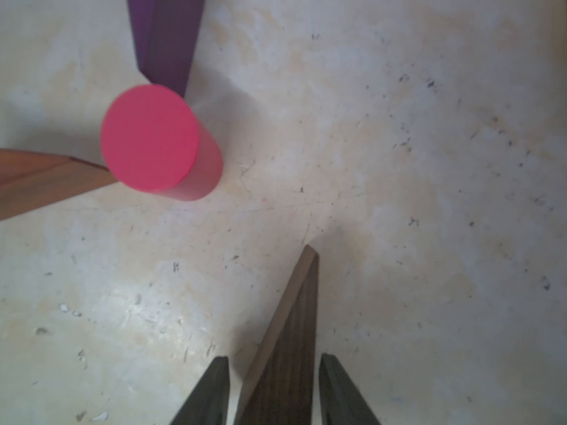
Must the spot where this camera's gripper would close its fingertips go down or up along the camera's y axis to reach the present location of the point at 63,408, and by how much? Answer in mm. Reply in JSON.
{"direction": "down", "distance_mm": 28}

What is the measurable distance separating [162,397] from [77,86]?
13.4 centimetres

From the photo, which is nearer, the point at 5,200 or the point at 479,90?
the point at 5,200

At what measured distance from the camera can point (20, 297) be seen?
102 mm

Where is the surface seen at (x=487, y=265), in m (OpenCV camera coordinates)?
(0.088, 0.021, 0.104)

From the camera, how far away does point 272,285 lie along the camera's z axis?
0.102 meters

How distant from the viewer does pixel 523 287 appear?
0.104 metres

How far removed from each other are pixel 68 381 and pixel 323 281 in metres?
0.123

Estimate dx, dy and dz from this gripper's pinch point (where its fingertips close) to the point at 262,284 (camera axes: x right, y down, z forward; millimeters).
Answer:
(-7, -26, 10)

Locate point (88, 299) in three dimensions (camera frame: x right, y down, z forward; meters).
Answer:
(-0.088, 0.036, 0.102)

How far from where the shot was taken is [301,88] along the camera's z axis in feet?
0.345

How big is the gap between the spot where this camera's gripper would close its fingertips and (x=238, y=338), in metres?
0.020

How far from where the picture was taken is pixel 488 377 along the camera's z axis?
4.04 inches

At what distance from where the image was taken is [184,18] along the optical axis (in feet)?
0.304

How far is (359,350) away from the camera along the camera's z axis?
10.2 centimetres

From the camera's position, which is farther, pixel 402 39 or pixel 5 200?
pixel 402 39

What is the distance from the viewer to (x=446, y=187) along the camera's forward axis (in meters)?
0.105

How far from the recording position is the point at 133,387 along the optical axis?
0.101 metres

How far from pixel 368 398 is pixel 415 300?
0.045 m

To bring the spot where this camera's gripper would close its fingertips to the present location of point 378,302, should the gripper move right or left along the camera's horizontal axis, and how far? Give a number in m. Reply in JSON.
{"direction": "right", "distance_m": 0.043}

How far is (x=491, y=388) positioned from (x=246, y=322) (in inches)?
4.34

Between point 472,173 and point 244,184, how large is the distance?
0.098 m

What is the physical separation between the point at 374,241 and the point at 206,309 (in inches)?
3.08

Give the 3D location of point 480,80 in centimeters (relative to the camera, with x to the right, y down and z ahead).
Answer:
(8.3, -5.2, 10.6)
